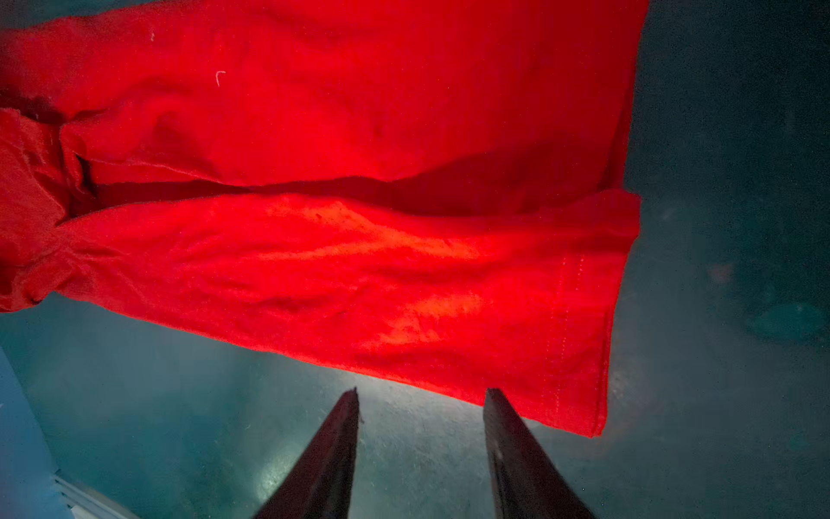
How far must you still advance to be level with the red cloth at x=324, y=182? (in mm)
100 mm
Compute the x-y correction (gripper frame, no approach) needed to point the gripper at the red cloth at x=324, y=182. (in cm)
4.9 cm left / 4.5 cm up
